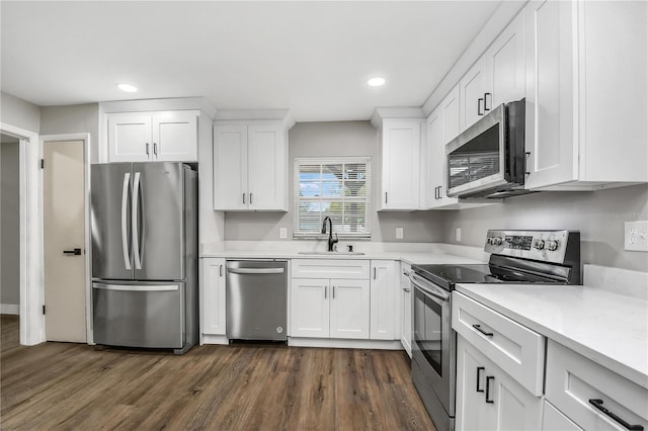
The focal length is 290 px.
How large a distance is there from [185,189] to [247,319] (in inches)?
56.0

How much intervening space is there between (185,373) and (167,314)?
62 centimetres

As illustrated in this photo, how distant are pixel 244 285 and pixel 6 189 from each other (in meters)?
4.04

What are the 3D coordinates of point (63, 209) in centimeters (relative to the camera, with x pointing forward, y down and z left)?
(303, -6, 272)

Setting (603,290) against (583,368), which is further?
(603,290)

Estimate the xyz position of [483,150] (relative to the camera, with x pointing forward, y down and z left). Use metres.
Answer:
(1.71, -0.38, -0.94)

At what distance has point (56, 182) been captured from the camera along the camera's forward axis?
304 cm

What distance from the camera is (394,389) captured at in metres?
2.17

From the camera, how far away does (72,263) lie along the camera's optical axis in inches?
119

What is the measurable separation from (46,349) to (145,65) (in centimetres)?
292

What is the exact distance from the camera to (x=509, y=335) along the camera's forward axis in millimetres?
1042

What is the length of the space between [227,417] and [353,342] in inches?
54.7

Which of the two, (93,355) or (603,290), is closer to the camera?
(603,290)

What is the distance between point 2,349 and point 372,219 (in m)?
4.02

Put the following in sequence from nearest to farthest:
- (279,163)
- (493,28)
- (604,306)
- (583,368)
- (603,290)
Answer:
(583,368)
(604,306)
(603,290)
(493,28)
(279,163)

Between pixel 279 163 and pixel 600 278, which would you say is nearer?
pixel 600 278

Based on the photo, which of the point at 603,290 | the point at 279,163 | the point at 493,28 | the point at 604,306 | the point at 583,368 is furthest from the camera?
the point at 279,163

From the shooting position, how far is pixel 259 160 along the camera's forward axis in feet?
10.6

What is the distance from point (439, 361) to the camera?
5.60ft

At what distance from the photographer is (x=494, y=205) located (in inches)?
92.5

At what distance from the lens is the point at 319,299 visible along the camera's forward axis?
2.89 meters

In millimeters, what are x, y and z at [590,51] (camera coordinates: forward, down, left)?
(1151, -654, -1060)

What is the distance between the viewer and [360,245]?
3439 mm
